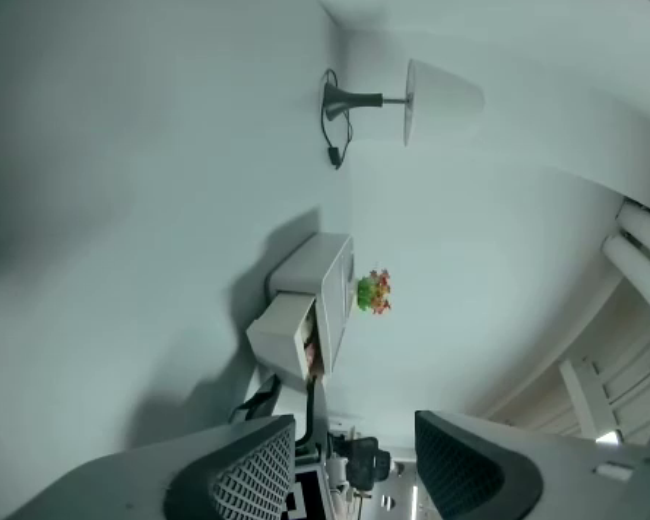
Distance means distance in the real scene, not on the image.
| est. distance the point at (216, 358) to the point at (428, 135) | 23.4 inches |
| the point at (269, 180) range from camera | 12.0 inches |
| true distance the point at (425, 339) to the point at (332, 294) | 59.5 inches |
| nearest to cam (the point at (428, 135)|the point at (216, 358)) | the point at (216, 358) |
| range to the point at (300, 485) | 5.1 inches |
